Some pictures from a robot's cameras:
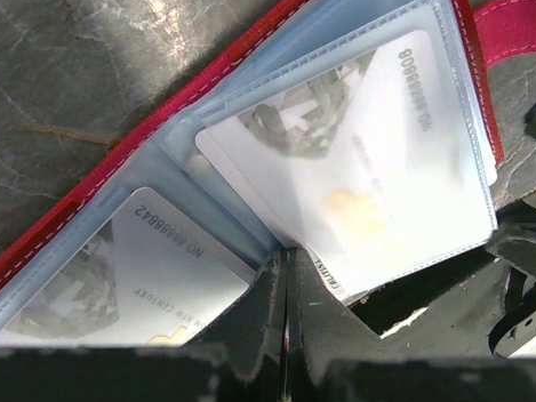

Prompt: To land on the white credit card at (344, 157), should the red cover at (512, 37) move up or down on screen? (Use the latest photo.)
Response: down

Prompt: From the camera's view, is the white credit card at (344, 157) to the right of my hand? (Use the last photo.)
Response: yes

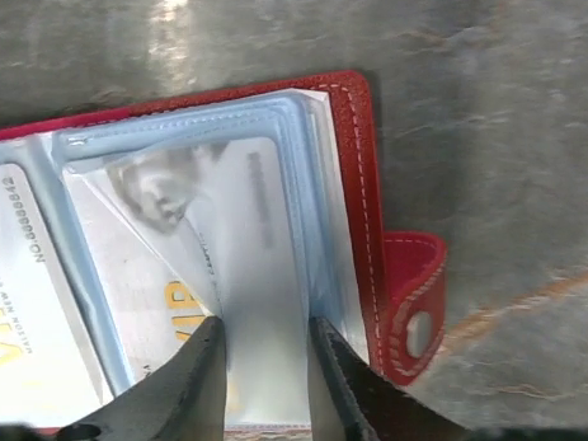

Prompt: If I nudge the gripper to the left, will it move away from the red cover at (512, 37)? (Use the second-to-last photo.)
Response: yes

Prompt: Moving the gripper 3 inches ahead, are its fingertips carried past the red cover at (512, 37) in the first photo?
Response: yes

